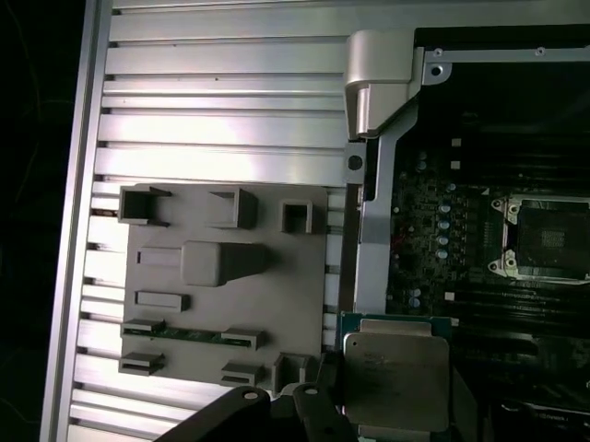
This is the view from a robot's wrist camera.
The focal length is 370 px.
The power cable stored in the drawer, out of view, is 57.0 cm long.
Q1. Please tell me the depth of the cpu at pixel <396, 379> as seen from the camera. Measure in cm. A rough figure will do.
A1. 13 cm

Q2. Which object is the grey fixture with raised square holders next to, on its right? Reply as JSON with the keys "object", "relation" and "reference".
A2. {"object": "grey fixture with raised square holders", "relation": "next to", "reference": "computer case with a circuit board inside"}

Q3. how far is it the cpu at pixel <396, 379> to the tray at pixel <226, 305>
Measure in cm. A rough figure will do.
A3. 25 cm

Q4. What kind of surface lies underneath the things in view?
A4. A slotted, silver metal surface

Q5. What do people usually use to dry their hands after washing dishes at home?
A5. A towel

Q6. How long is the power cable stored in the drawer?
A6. The power cable in the drawer is 57.0 cm long.

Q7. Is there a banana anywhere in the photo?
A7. No, there isn't one.

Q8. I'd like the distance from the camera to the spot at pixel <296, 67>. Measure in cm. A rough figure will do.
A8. 36 cm

